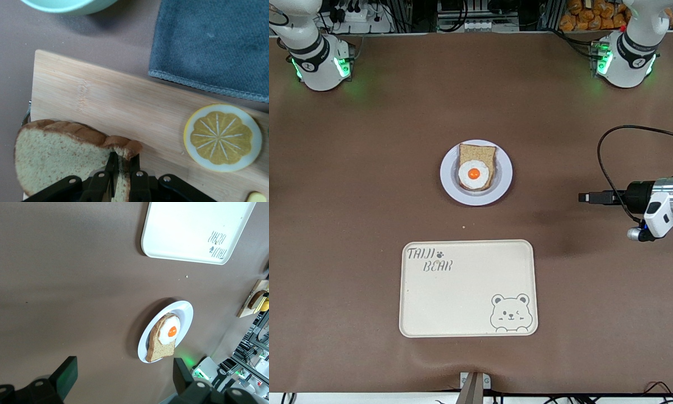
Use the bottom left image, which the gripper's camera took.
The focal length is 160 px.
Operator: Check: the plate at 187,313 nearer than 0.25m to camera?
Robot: No
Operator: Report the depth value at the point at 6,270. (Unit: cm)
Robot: The camera is 21cm from the point at 6,270.
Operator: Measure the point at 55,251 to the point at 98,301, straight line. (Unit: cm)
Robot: approx 12cm
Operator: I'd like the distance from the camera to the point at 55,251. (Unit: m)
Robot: Roughly 0.23m from the viewpoint.
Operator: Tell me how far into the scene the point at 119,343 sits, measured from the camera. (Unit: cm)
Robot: About 42cm.
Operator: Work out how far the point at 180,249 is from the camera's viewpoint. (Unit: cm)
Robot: Its depth is about 39cm.
